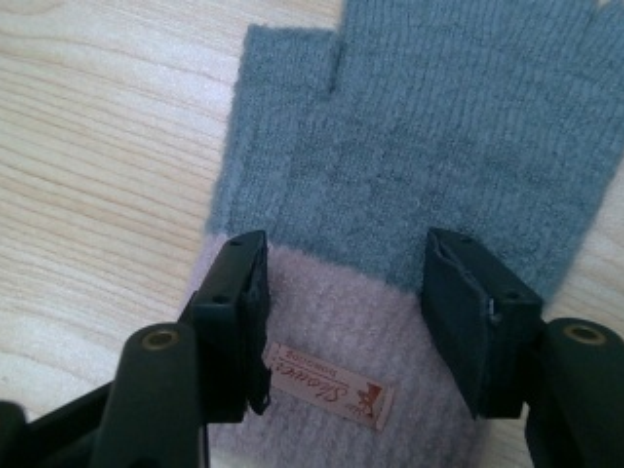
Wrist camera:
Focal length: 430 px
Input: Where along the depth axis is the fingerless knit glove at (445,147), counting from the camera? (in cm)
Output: 12.0 centimeters
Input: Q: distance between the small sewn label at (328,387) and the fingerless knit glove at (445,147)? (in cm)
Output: 7.5 centimeters
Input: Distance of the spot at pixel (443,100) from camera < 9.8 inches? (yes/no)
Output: yes
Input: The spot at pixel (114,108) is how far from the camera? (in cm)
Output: 13.5 centimeters
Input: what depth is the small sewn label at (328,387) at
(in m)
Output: 0.117 meters
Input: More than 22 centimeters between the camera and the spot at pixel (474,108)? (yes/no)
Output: no
